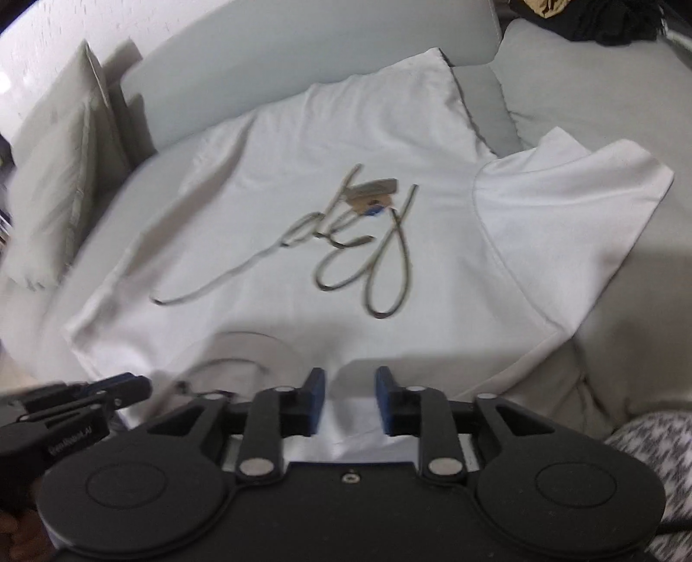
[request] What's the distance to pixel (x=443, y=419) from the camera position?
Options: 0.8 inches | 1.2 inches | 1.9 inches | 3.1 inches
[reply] 3.1 inches
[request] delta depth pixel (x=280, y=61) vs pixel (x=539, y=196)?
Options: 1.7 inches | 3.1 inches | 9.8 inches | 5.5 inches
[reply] 9.8 inches
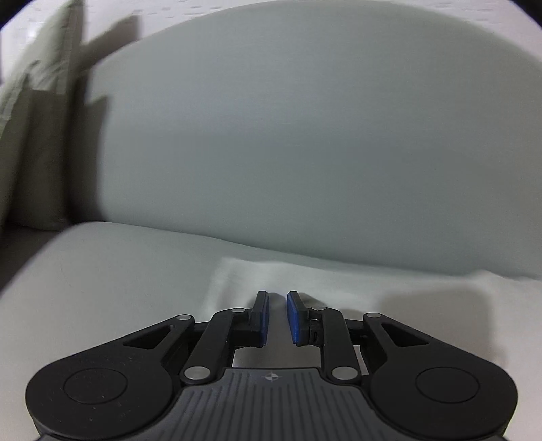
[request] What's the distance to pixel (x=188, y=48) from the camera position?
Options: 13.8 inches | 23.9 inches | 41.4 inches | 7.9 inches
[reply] 7.9 inches
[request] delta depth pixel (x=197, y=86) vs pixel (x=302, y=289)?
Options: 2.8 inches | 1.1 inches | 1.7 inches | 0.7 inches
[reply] 1.7 inches
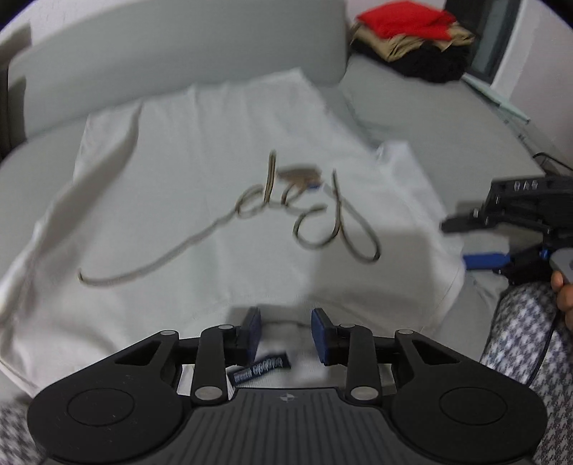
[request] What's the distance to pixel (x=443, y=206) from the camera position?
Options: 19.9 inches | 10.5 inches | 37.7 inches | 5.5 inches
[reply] 10.5 inches
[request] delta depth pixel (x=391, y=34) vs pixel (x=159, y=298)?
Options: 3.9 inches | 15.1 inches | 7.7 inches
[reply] 7.7 inches
